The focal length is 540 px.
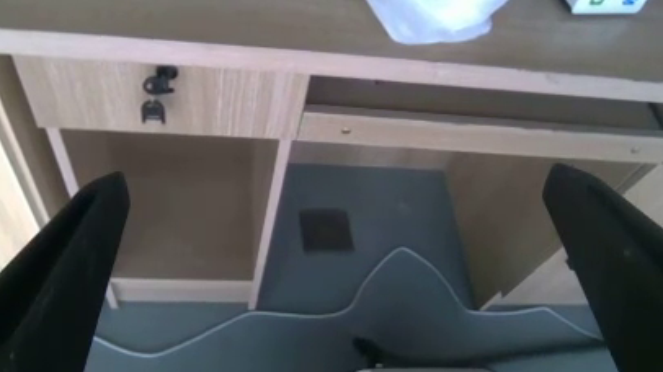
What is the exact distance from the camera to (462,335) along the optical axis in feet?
3.535

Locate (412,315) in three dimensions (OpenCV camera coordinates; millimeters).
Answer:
(160, 261, 1076)

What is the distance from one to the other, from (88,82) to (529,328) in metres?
0.971

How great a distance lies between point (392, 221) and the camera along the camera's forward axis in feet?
3.917

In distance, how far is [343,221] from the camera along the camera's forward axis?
3.829 ft

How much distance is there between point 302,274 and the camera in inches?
42.41

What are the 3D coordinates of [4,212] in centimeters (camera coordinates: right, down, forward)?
(-40.9, 3.3, 63.0)

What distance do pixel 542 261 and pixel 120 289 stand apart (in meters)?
0.735

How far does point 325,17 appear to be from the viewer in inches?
20.79

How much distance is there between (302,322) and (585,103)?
0.617m

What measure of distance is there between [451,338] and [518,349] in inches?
5.47

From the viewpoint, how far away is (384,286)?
3.610ft

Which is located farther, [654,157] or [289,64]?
[654,157]

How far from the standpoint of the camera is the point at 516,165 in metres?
1.019

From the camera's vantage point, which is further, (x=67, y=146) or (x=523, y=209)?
(x=523, y=209)

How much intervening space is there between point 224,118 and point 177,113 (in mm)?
50

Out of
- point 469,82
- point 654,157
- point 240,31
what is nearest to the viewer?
point 240,31

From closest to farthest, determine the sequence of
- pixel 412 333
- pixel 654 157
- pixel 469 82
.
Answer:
1. pixel 469 82
2. pixel 654 157
3. pixel 412 333

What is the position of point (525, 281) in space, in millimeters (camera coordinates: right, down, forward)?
(347, 174, 989)

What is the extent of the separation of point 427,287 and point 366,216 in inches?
7.90

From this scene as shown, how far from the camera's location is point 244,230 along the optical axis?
978 mm

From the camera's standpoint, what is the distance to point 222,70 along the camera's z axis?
0.512 metres

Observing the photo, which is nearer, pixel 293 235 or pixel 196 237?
pixel 196 237
